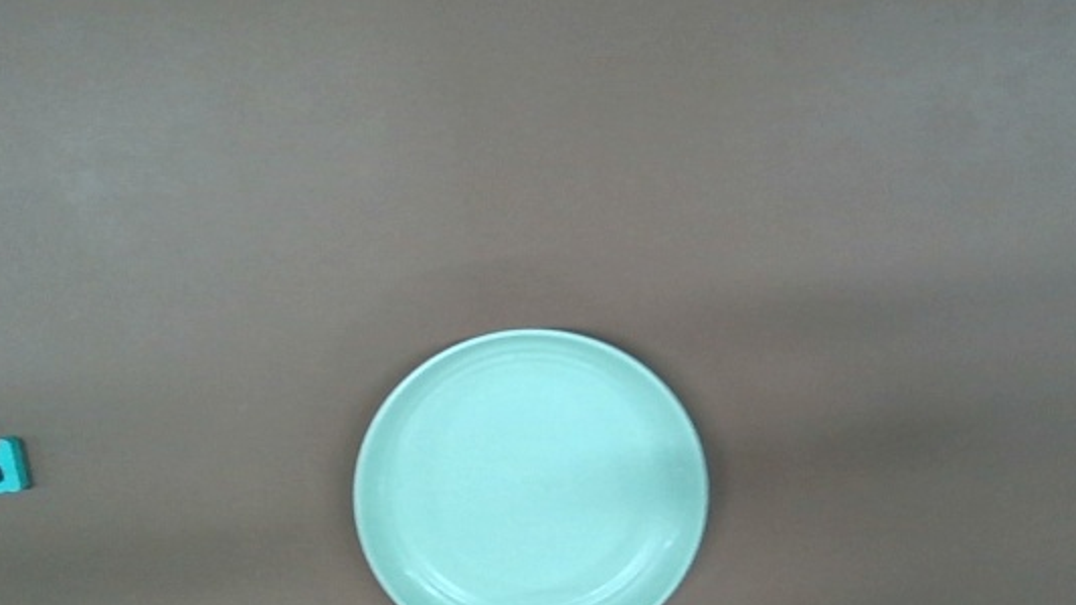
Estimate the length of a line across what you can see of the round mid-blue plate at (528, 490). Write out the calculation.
True span ≈ 19.7 cm
Edge pixels: (354, 494), (706, 494)
Span in the image = 706 - 354 = 352 px
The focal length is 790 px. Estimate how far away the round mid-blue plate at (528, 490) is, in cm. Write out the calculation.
Distance from the camera = focal length × true span / span in the image = 790 × 19.7 / 352 = 44.2 cm
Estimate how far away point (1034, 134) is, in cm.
42.7
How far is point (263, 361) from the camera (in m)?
0.439
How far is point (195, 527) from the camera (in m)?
0.463
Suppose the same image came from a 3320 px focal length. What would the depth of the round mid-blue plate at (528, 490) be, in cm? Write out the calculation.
Distance from the camera = focal length × true span / span in the image = 3320 × 19.7 / 352 = 185.8 cm
